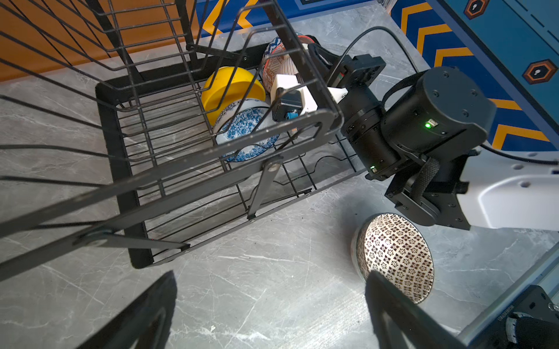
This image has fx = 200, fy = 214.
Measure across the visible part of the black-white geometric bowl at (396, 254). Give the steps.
Real size ≈ 12.2 cm
Edge pixels: (354, 236), (433, 270)
Size in pixels = √((433 - 354)² + (270 - 236)²) = 86 px
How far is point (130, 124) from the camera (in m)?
0.361
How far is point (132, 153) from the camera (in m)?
0.350
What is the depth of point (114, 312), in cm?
27.8
